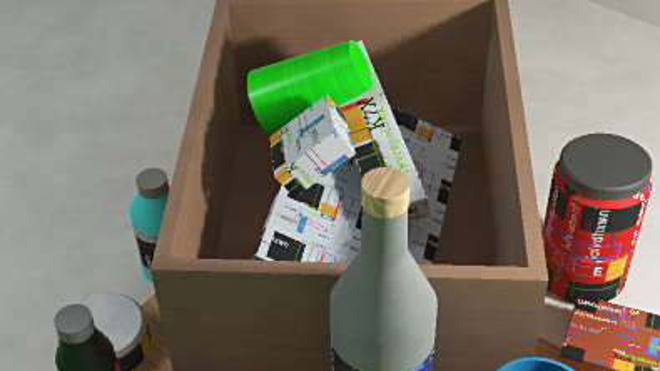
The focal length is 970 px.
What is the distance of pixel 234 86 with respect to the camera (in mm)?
1095

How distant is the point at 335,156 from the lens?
84.7 cm

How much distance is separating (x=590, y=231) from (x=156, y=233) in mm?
391

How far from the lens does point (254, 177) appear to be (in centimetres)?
108.0

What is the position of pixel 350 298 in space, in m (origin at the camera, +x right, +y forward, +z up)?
(0.013, 0.676, -0.078)

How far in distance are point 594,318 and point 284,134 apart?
31.9 centimetres

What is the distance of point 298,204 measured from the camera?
35.03 inches

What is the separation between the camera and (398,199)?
2.026 ft

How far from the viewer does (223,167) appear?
1.021 meters

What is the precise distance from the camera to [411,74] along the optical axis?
1091 millimetres

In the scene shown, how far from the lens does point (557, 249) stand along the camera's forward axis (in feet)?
2.980

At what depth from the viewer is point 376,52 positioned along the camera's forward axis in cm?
107.3

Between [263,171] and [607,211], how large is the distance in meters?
0.388

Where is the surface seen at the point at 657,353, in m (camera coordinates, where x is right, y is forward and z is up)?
(0.276, 0.861, -0.143)

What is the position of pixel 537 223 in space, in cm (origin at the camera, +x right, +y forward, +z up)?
(15.9, 78.1, -3.0)
